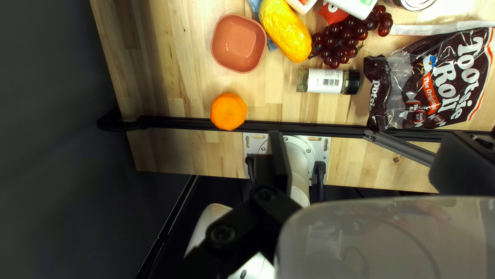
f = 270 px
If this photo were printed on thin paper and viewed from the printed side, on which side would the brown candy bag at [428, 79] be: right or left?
Right.
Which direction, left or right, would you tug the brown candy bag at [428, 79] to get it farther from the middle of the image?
Right.
